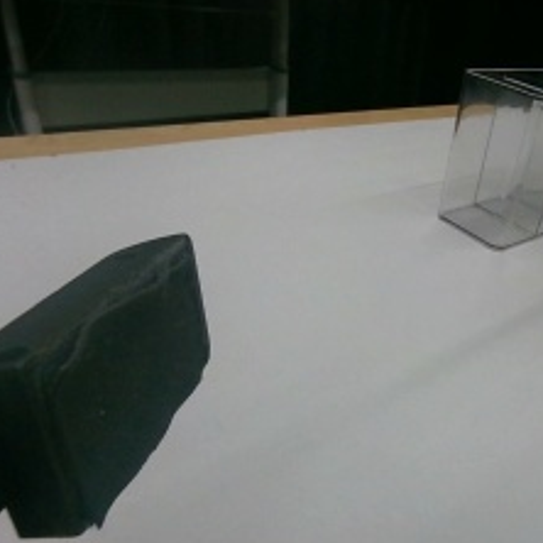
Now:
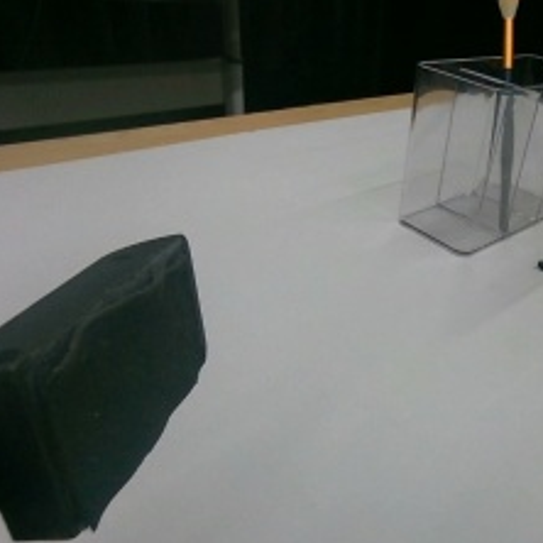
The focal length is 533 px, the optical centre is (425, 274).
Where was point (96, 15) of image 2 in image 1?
[155, 22]
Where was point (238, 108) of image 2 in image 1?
[281, 113]
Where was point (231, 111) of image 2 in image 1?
[275, 115]
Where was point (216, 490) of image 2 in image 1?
[278, 425]
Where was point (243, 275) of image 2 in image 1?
[298, 254]
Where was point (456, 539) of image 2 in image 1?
[482, 481]
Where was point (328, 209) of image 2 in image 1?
[374, 203]
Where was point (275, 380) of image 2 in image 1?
[327, 343]
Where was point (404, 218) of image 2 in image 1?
[443, 214]
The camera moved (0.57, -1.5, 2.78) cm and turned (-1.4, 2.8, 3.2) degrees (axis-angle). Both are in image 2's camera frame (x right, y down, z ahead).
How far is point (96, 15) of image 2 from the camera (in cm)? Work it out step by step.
Same point in image 1: (155, 22)
Lens distortion: small
Without the rotation = (155, 22) rotated by (1.4, -2.8, -3.2) degrees = (103, 16)
Shift in x = 103 - 96 = 7 px, too small to triangulate
Depth by eye ≈ 167.6 cm
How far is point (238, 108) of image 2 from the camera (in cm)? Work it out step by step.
Same point in image 1: (281, 113)
Lens distortion: small
Without the rotation = (281, 113) rotated by (1.4, -2.8, -3.2) degrees = (242, 105)
Shift in x = 242 - 238 = 4 px, too small to triangulate
Depth by eye ≈ 185.4 cm
